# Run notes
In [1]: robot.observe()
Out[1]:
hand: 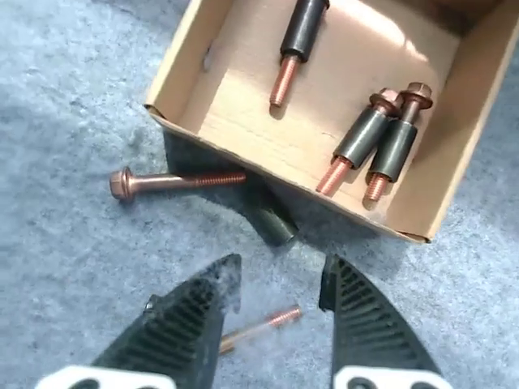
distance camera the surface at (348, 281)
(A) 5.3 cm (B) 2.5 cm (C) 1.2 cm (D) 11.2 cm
(D) 11.2 cm
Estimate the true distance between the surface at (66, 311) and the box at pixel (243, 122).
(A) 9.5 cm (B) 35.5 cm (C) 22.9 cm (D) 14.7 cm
(D) 14.7 cm
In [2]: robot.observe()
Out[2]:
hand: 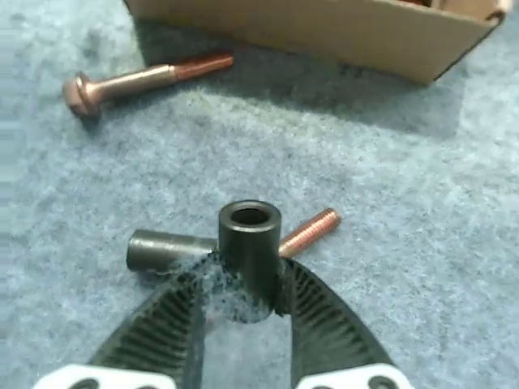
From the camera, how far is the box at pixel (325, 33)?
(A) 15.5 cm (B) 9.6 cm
(A) 15.5 cm
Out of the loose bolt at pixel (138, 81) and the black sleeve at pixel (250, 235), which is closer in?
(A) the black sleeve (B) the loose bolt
(A) the black sleeve
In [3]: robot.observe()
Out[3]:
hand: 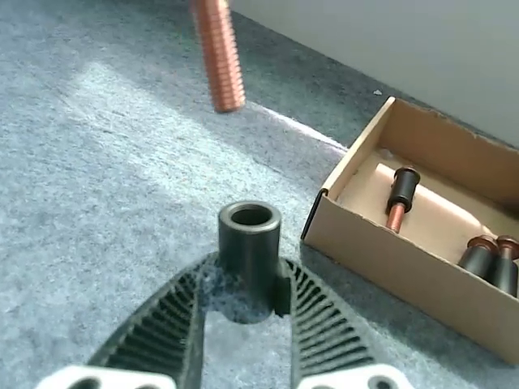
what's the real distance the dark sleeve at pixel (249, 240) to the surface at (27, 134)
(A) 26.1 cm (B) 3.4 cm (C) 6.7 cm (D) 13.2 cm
(A) 26.1 cm
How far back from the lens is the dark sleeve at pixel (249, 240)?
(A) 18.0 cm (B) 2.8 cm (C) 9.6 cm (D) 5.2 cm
(C) 9.6 cm
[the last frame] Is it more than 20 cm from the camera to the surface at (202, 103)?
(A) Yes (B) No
(A) Yes
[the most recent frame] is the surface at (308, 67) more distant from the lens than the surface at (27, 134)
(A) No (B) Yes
(B) Yes
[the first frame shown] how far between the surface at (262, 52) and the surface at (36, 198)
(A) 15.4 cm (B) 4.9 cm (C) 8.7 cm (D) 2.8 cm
(A) 15.4 cm
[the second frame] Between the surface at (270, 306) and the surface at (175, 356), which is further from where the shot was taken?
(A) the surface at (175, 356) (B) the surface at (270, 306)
(B) the surface at (270, 306)
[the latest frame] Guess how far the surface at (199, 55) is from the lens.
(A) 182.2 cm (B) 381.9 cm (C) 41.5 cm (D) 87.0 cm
(C) 41.5 cm
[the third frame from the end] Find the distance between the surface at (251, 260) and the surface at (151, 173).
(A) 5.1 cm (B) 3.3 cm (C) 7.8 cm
(C) 7.8 cm
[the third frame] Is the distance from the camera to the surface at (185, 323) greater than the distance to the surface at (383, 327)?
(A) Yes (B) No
(B) No
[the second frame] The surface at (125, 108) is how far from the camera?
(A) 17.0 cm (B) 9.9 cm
(A) 17.0 cm
